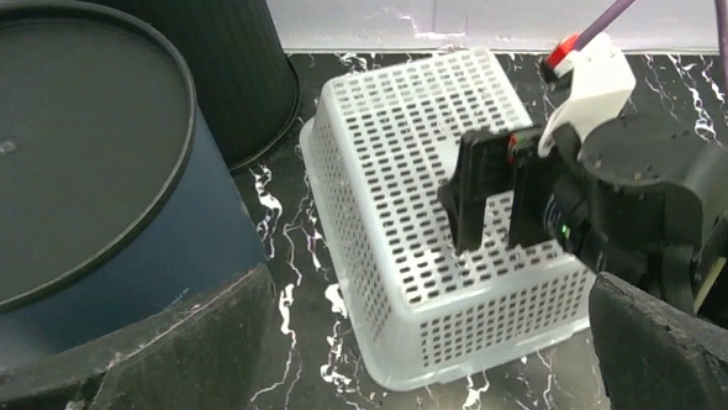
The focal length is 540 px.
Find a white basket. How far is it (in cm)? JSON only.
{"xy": [450, 313], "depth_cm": 42.4}
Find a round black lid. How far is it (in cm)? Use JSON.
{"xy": [58, 89], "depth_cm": 34.3}
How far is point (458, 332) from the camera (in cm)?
45.2
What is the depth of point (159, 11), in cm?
43.4
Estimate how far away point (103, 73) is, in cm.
35.1
